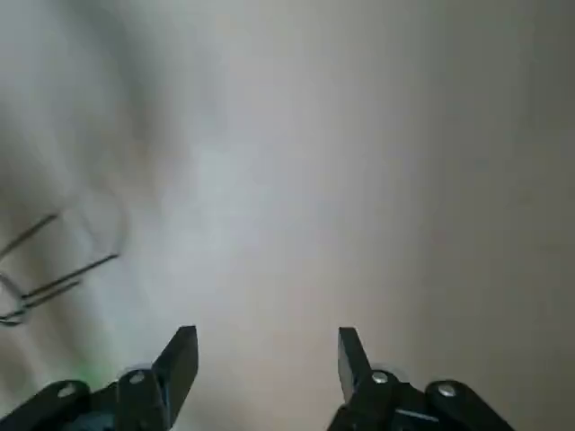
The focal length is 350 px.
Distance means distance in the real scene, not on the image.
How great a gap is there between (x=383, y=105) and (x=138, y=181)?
0.305 m

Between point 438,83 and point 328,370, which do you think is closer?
point 438,83

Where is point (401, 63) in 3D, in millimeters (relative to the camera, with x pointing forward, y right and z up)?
(305, 99, 136)

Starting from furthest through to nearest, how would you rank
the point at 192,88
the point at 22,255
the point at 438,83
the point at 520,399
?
the point at 22,255 → the point at 520,399 → the point at 192,88 → the point at 438,83

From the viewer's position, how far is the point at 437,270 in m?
0.368

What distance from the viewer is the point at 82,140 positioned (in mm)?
438

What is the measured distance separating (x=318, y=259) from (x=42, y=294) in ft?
1.624

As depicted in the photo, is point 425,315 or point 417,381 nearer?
point 425,315

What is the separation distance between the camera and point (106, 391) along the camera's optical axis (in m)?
0.104

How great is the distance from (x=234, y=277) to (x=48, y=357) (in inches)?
18.84

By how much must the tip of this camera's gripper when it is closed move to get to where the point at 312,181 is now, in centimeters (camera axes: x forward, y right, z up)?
(21.5, 3.4, 9.2)

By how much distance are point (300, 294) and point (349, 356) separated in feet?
1.041

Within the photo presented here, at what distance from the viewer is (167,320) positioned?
20.45 inches

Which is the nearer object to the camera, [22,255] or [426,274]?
[426,274]

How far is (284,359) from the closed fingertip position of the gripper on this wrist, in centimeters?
35.6

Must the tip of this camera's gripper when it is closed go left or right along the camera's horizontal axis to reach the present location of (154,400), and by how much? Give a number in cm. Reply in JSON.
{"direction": "left", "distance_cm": 2.7}

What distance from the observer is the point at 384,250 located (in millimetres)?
377

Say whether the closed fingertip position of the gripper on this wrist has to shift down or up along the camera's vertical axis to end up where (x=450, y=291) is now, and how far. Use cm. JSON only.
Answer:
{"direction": "down", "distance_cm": 2.6}

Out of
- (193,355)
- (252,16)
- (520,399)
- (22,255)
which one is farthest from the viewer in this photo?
(22,255)

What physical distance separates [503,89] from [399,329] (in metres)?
0.272

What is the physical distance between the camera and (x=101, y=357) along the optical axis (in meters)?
0.608

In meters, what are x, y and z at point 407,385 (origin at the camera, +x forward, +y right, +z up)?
(0.108, 0.037, -0.053)

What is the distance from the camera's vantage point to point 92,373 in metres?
0.635

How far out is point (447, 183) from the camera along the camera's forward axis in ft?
1.089

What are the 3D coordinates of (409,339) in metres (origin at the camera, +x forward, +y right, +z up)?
(0.411, 0.143, -0.146)

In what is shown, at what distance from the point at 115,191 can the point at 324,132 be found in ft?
0.947

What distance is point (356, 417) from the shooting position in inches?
3.12
